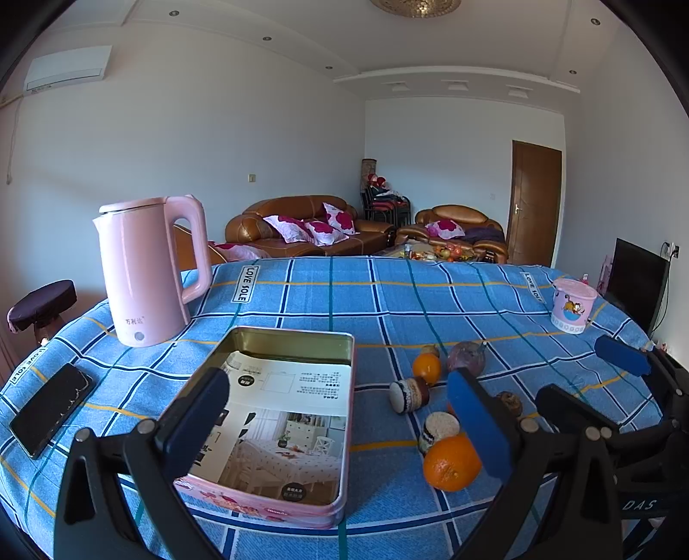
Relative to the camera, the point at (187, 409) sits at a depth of 71 mm.
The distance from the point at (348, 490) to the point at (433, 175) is 4479 mm.
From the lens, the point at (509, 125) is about 2859 mm away.
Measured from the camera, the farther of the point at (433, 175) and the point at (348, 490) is the point at (433, 175).
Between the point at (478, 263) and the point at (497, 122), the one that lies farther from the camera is the point at (497, 122).
